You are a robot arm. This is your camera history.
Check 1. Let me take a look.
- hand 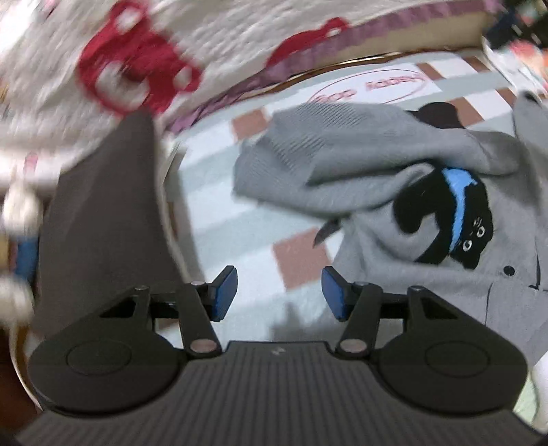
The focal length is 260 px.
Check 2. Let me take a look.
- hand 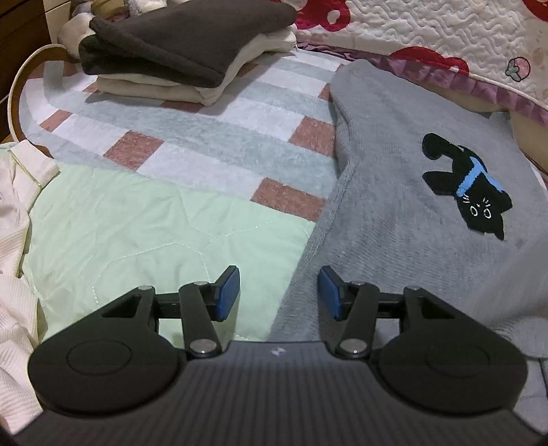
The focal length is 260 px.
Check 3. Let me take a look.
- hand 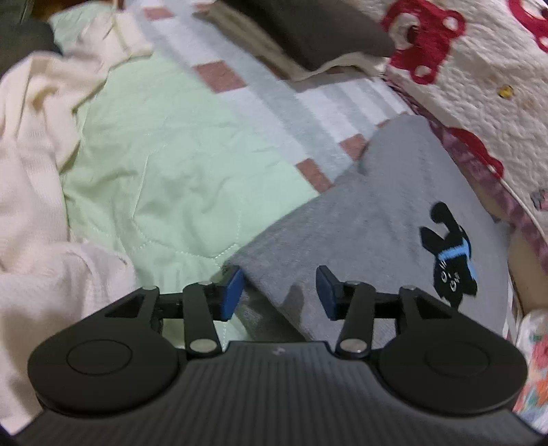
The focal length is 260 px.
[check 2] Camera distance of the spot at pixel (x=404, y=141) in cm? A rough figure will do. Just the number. 33
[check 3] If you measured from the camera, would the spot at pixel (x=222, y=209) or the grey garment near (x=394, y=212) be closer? spot at pixel (x=222, y=209)
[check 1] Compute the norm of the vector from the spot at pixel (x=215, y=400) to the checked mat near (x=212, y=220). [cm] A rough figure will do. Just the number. 36
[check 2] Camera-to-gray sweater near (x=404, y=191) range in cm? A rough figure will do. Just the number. 27
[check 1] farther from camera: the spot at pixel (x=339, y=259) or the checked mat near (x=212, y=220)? checked mat near (x=212, y=220)
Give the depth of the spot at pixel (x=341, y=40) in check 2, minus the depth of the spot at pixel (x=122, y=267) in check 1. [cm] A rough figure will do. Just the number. 21
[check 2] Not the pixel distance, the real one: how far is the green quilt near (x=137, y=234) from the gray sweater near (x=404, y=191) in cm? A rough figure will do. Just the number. 28
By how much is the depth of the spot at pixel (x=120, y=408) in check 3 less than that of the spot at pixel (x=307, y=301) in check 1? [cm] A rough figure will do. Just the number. 28
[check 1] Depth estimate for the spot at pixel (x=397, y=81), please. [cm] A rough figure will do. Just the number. 42
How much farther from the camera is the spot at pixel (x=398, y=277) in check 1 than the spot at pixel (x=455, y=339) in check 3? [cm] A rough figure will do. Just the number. 20
